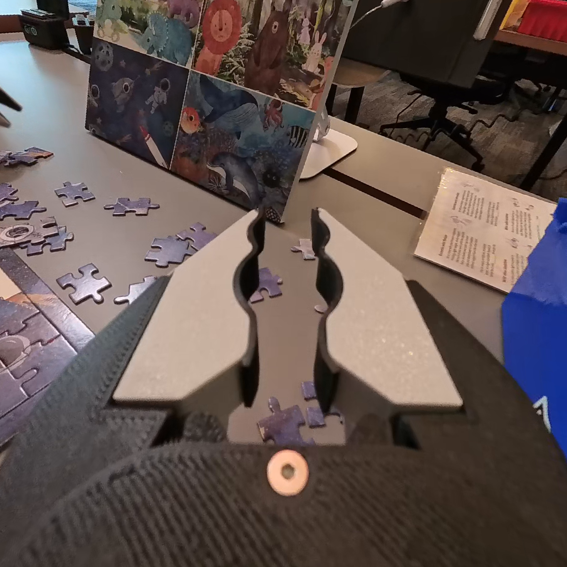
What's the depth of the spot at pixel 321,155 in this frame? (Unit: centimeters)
About 43.5 centimeters
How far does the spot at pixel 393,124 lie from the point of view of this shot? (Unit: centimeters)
About 202.5 centimeters
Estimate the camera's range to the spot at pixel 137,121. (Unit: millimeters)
About 374 millimeters
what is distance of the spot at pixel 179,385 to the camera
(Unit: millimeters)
About 70 millimeters
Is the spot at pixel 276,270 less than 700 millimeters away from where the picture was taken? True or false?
True
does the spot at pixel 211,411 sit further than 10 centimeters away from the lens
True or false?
False
